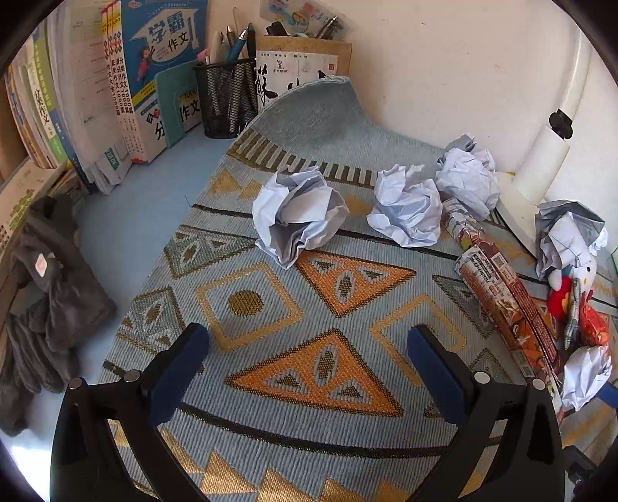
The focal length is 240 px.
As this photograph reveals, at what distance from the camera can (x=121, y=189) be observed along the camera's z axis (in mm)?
175

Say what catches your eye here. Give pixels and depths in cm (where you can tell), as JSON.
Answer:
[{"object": "grey cloth", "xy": [50, 290]}, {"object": "mesh pen holder", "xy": [226, 97]}, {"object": "long red snack box", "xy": [502, 297], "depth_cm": 10.3}, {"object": "patterned mat", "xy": [270, 309], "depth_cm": 11.5}]

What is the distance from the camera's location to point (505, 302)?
0.333 feet

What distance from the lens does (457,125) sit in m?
0.21

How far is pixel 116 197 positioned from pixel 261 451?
234 millimetres

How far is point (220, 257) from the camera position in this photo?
0.431 ft

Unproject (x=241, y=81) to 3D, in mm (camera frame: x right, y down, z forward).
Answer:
(-68, -180, 187)

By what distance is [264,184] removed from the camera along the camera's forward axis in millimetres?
174

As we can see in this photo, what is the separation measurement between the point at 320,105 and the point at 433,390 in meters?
0.21

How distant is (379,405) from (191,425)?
8.4cm

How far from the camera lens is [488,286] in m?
0.11

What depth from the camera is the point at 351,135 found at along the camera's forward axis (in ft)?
0.72

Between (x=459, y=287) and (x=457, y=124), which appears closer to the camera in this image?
(x=459, y=287)

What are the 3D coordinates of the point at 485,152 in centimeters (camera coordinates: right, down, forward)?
(17.3, -10.2, 16.7)

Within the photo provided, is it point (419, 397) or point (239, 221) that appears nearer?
point (419, 397)

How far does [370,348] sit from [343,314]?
0.02 metres

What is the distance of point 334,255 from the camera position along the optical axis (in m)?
0.14

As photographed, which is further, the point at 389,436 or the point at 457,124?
the point at 457,124
